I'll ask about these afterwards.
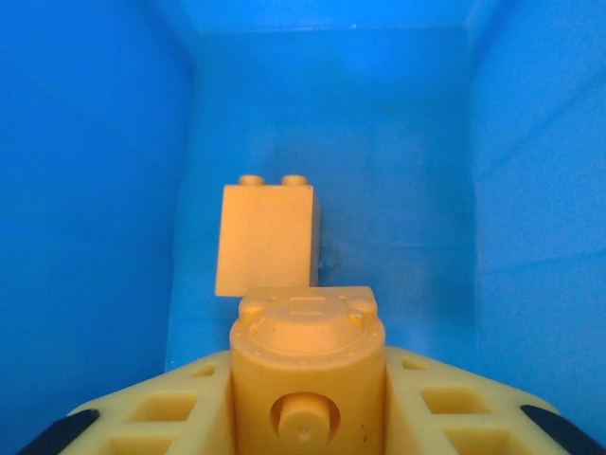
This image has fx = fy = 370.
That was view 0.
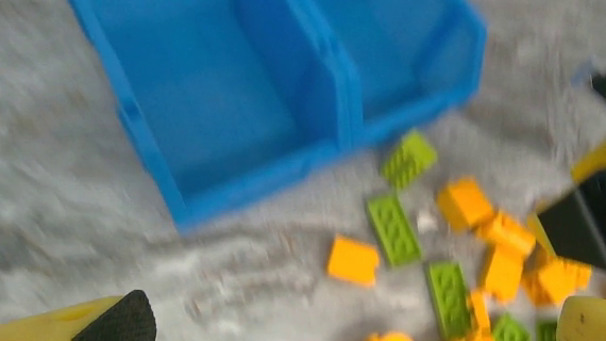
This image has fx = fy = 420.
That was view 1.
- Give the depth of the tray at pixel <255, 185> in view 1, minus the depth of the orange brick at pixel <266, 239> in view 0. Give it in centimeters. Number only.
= 19.8
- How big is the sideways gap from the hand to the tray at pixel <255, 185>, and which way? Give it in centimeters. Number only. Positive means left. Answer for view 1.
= 7.3
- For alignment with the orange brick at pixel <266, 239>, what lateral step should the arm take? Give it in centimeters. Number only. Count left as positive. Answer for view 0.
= 1.4
